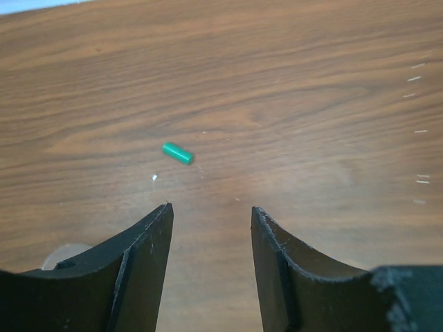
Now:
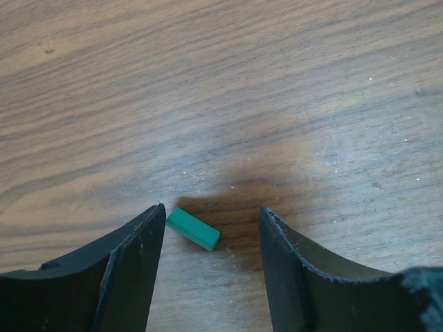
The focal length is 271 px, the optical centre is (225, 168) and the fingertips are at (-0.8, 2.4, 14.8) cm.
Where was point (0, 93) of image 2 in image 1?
[62, 71]
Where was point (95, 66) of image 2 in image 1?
[127, 60]
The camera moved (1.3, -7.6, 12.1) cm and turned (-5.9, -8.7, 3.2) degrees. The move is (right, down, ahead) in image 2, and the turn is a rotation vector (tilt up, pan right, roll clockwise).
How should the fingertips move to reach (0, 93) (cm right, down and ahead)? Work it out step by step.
Same point in image 1: (62, 71)
Lens distortion: small
With the camera's turn undone = (62, 71) rotated by (5.9, 8.7, -3.2) degrees = (103, 55)
Parallax in x = 103 − 0 = 103 px
Pixels from centre = 103 − 225 = -122 px
Depth = (focal length × move right − pixels from centre × move ahead) ÷ parallax = (271 × 1.3 − (-122) × 12.1) ÷ 103 = (352.3 − (-1476.2)) ÷ 103 = 1828.5 ÷ 103 = 17.8 cm
Right of the camera ≈ -15.0 cm
Down from the camera ≈ -5.0 cm
From the fingertips = (right, down, depth) − fingertips = (-15.0, -5.0, 17.8) − (-0.8, 2.4, 14.8) = (-14.2, -7.4, 3.0) cm
Would the fingertips close on that exact spot? no
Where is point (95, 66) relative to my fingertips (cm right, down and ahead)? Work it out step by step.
Same point in image 1: (127, 60)
Lens distortion: small
With the camera's turn undone = (127, 60) rotated by (5.9, 8.7, -3.2) degrees = (162, 36)
Parallax in x = 162 − 95 = 67 px
Pixels from centre = 162 − 225 = -63 px
Depth = (focal length × move right − pixels from centre × move ahead) ÷ parallax = (271 × 1.3 − (-63) × 12.1) ÷ 67 = (352.3 − (-762.3)) ÷ 67 = 1114.6 ÷ 67 = 16.6 cm
Right of the camera = (x − centre x) × depth ÷ focal length = (95 − 225) × 16.6 ÷ 271 = -8.0 cm
Down from the camera = (y − centre y) × depth ÷ focal length = (66 − 168) × 16.6 ÷ 271 = -6.2 cm
From the fingertips = (right, down, depth) − fingertips = (-8.0, -6.2, 16.6) − (-0.8, 2.4, 14.8) = (-7.2, -8.6, 1.8) cm
Would the fingertips close on that exact spot? no
